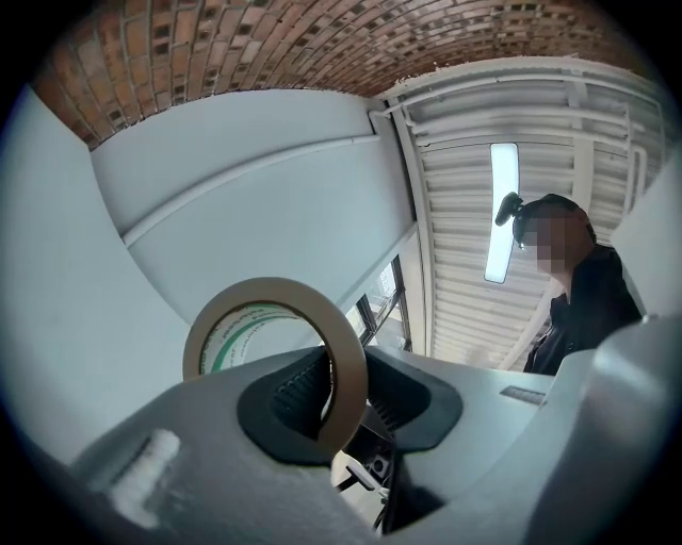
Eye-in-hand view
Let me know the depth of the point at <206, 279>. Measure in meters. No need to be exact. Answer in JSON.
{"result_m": 0.51}
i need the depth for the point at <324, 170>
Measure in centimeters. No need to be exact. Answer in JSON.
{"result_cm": 81}
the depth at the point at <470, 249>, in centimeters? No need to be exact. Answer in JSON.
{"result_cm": 164}
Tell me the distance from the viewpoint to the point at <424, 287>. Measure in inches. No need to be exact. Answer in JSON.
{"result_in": 88}
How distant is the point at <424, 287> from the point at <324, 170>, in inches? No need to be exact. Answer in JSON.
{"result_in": 84}
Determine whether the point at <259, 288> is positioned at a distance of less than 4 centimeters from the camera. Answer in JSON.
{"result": false}
